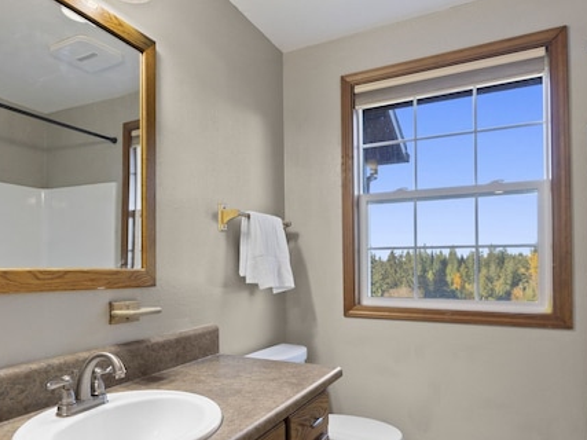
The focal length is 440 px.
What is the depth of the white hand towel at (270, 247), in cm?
204.5
